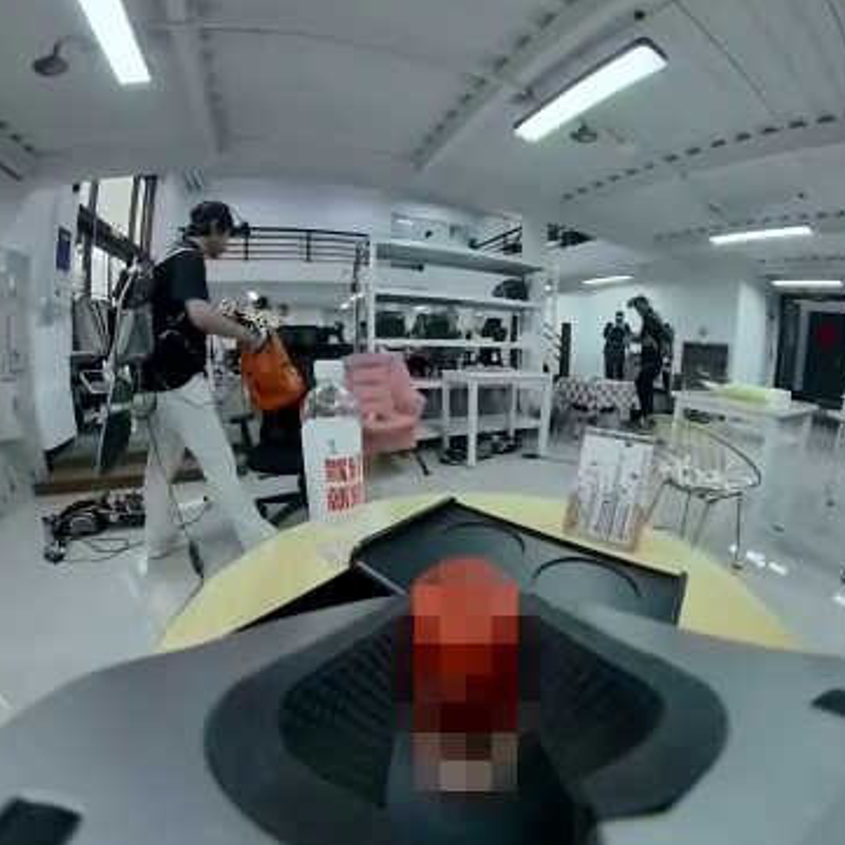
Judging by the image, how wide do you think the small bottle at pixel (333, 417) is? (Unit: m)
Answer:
0.062 meters wide.
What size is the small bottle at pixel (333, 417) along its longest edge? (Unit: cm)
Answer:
close to 17.5 centimeters
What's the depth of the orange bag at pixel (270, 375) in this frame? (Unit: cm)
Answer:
Close to 161.4 centimeters.
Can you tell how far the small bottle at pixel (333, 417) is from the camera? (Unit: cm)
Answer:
I'd say 35.3 centimeters.
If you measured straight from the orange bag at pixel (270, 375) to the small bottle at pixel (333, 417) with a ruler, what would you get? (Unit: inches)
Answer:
My estimate is 60.4 inches.
